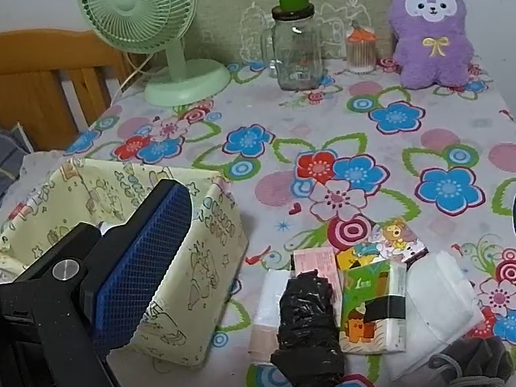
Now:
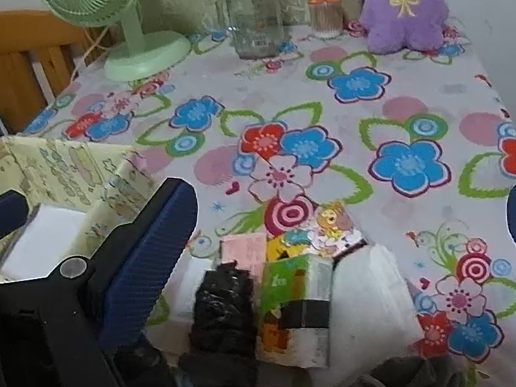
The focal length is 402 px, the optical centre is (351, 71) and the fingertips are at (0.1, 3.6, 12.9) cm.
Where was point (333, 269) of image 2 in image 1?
[406, 271]
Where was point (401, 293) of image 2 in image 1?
[465, 286]
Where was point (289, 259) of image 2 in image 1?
[364, 266]
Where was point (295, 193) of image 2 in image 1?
[353, 213]
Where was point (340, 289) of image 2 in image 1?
[413, 287]
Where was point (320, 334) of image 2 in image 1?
[400, 324]
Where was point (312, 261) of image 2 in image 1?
[393, 265]
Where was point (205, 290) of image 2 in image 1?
[292, 295]
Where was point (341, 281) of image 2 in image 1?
[413, 281]
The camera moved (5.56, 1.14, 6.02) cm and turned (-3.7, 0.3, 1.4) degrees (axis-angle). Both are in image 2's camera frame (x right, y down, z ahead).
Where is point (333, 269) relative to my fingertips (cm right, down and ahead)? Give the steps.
Same point in image 1: (406, 271)
Lens distortion: too large to triangulate
Estimated depth: about 23.3 cm
Right of the camera: about -1.1 cm
Down from the camera: about 12.6 cm
From the fingertips = (right, down, depth) - fingertips = (-1.1, 12.6, 23.3) - (0.1, 3.6, 12.9) = (-1.2, 9.0, 10.4) cm
Between the fingers? no
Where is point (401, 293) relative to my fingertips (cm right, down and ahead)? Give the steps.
Same point in image 1: (465, 286)
Lens distortion: too large to triangulate
Estimated depth: about 19.8 cm
Right of the camera: about 2.8 cm
Down from the camera: about 12.4 cm
From the fingertips = (right, down, depth) - fingertips = (2.8, 12.4, 19.8) - (0.1, 3.6, 12.9) = (2.7, 8.8, 6.9) cm
Between the fingers? no
